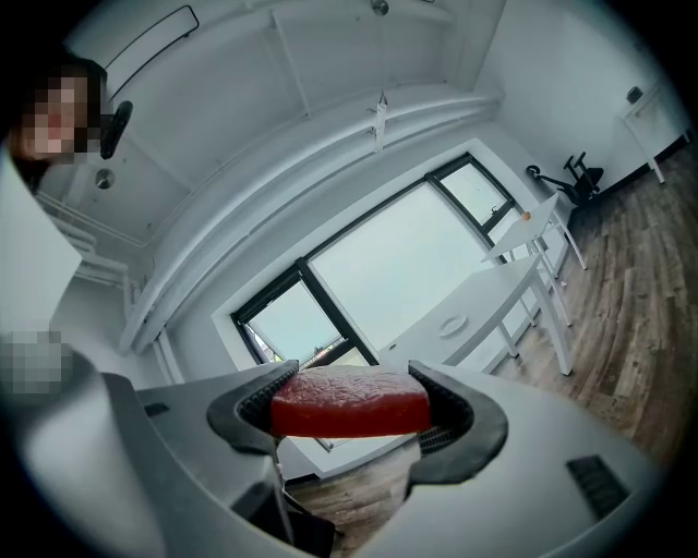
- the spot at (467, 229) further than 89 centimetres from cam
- yes
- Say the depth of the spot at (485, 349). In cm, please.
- 106 centimetres
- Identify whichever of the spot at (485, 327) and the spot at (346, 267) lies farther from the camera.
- the spot at (346, 267)
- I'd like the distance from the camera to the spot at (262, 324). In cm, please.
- 153 centimetres
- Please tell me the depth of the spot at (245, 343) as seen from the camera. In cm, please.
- 135 centimetres
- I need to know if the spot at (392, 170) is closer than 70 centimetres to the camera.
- no
